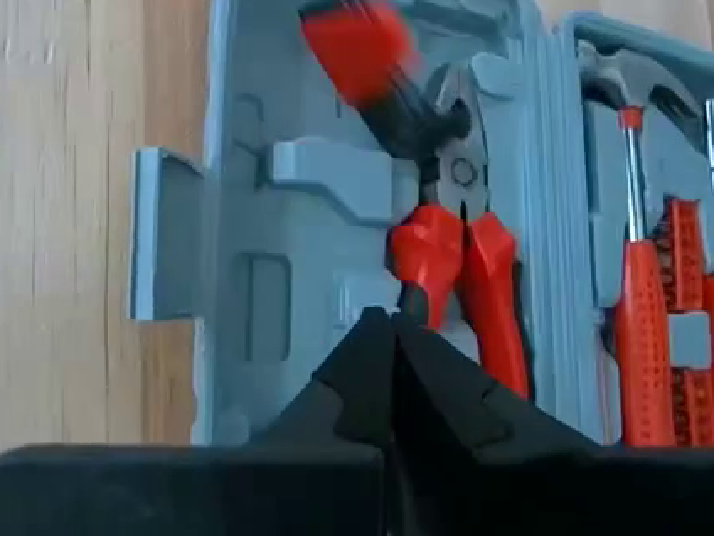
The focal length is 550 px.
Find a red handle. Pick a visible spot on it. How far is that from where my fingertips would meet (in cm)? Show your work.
Where the fingertips would meet: pixel (388, 333), depth ~ 11.0 cm
Red handle: pixel (489, 299), depth ~ 18.4 cm
Forward = object depth - fingertip depth = 18.4 - 11.0 = 7.4 cm
Right of the fingertips ~ 4.1 cm
Down from the fingertips ~ 0.2 cm
Total distance = sqrt(forward**2 + right**2 + down**2) = sqrt(7.4**2 + 4.1**2 + 0.2**2) = 8.5 cm
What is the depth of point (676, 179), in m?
0.24
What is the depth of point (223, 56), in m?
0.15
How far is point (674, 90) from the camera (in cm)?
23.7
